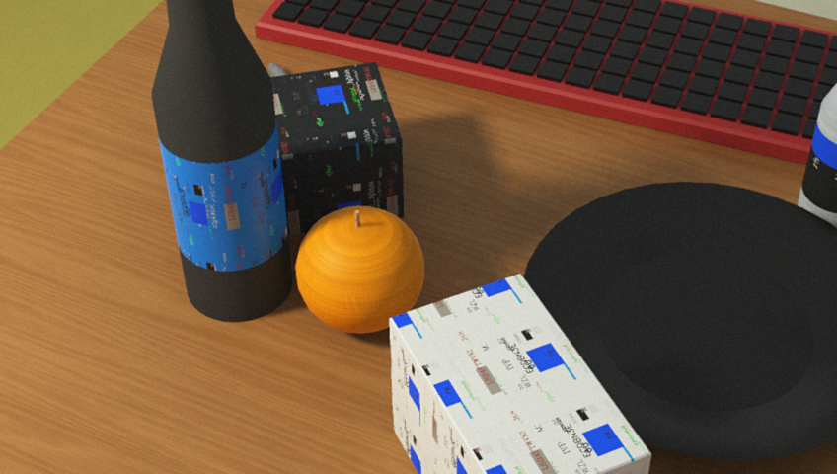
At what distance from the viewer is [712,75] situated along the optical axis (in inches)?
35.11

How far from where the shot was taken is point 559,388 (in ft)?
2.02

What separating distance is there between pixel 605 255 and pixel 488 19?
0.754 feet

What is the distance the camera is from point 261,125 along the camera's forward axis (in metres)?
0.68

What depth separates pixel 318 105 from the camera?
0.80m

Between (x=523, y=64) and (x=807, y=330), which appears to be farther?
(x=523, y=64)

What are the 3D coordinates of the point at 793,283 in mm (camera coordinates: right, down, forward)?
(209, 26, 771)

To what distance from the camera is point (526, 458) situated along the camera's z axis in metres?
0.59

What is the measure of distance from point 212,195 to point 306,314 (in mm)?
103

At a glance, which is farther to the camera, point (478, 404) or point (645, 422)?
point (645, 422)

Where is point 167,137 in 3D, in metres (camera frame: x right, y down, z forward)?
(-0.124, -0.049, 0.683)

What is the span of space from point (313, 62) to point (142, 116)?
0.12 m

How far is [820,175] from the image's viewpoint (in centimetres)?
78.9

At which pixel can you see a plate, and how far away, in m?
(701, 315), 0.757 m

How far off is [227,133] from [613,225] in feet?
0.80

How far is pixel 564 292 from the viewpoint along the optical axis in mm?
759

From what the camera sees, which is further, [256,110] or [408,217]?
[408,217]

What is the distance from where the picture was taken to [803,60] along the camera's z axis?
0.90 metres
